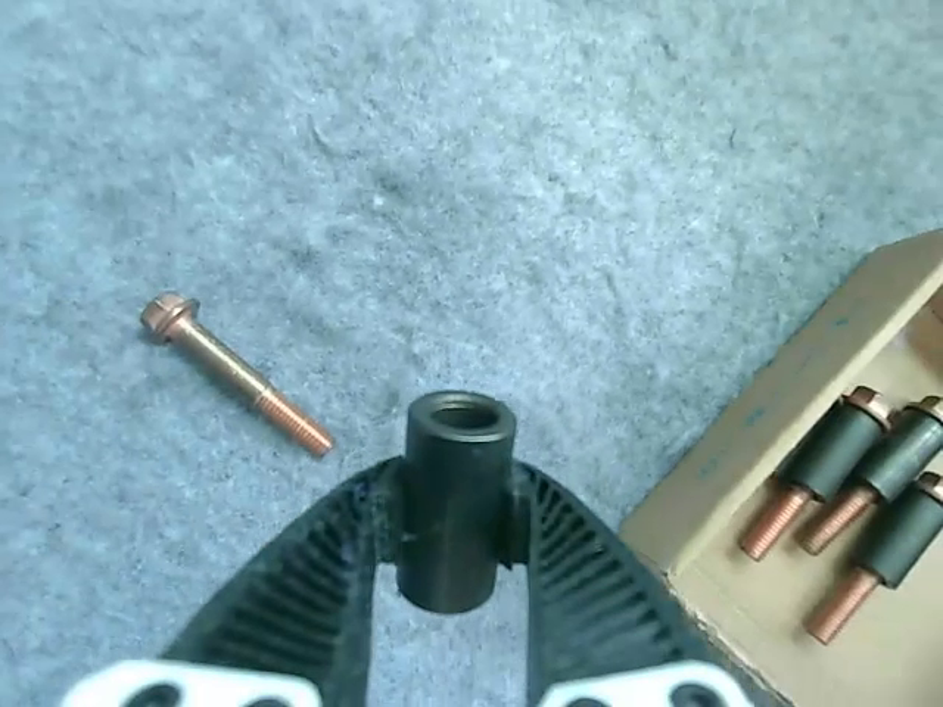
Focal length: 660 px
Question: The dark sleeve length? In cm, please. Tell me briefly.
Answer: 4.0 cm end to end.

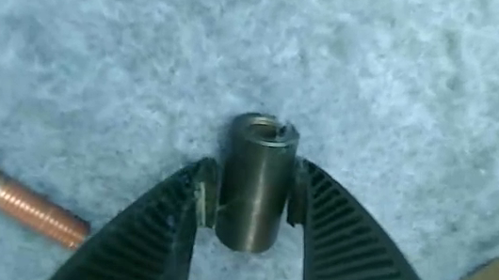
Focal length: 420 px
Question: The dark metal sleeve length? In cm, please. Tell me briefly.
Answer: 3.7 cm end to end.

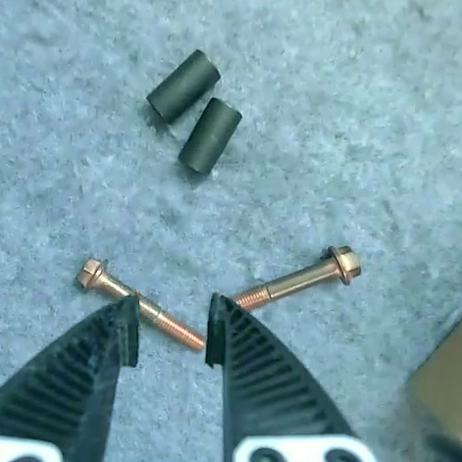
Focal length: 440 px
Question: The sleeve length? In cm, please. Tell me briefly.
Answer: 3.4 cm end to end.

